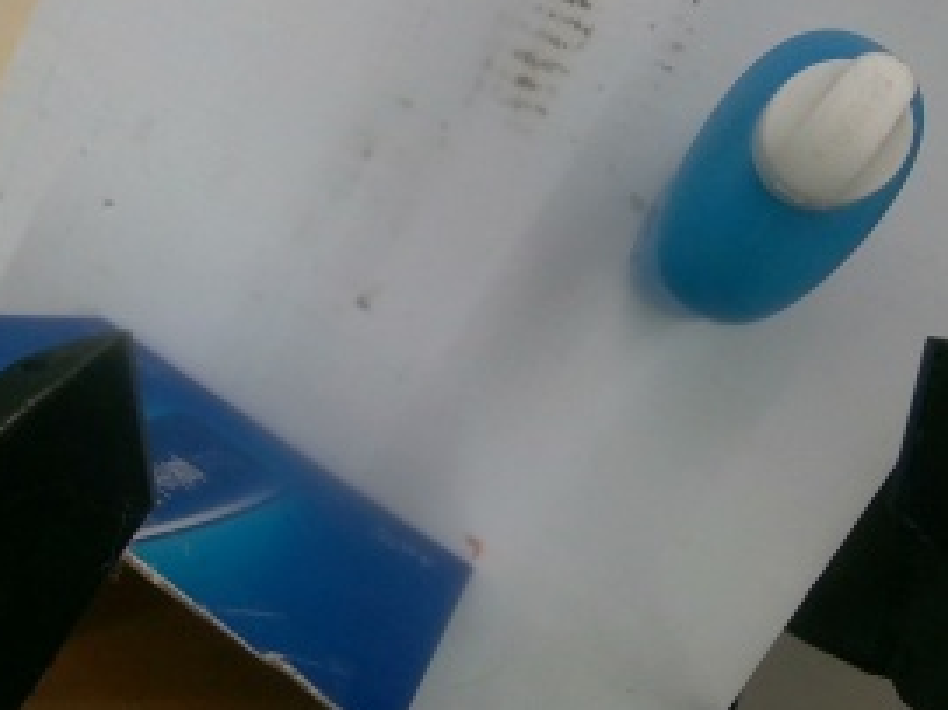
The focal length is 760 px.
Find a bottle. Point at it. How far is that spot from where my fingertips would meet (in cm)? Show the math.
Where the fingertips would meet: at (509, 383), depth ≈ 11.4 cm
Bottle: at (767, 176), depth ≈ 18.3 cm
Ahead = object depth − fingertip depth = 18.3 − 11.4 = 6.9 cm
Right of the fingertips ≈ 6.8 cm
Down from the fingertips ≈ -4.5 cm
Total distance = √(ahead² + right² + down²) = √(6.9² + 6.8² + (-4.5)²) = 10.7 cm
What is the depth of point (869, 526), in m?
0.462
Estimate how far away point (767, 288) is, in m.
0.208
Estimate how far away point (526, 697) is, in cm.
38.7
